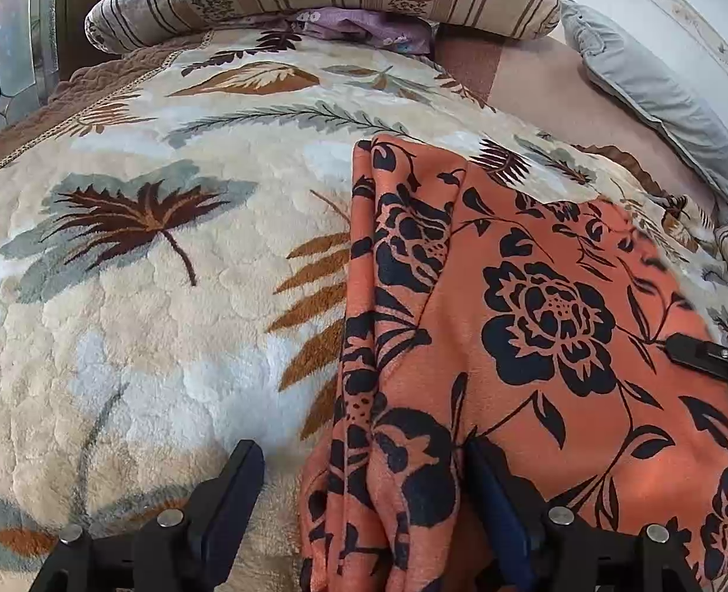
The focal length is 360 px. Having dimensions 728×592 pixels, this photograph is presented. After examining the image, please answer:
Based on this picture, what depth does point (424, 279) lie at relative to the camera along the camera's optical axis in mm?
134

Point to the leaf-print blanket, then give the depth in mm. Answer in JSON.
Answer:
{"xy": [96, 359], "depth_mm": 119}

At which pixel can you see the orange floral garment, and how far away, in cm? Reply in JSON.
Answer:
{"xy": [537, 359], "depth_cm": 12.5}

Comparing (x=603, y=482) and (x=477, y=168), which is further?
(x=477, y=168)

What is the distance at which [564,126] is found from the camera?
1.798ft

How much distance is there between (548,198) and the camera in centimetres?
34.7

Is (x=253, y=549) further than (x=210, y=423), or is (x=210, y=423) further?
(x=210, y=423)

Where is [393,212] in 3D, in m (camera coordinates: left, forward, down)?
(-0.013, 0.152, -0.036)

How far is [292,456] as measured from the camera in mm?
114

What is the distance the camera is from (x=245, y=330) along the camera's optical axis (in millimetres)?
146

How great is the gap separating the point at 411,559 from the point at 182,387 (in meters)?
0.101

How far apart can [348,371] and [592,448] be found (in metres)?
0.095

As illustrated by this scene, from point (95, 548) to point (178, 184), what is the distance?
0.678 feet

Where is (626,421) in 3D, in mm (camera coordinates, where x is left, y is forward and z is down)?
(-110, 114, 47)

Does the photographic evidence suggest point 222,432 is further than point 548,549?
Yes

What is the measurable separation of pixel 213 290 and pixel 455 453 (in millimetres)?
123

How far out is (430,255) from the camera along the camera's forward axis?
0.472 ft

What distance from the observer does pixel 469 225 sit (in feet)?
0.542

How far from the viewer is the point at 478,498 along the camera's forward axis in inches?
3.37
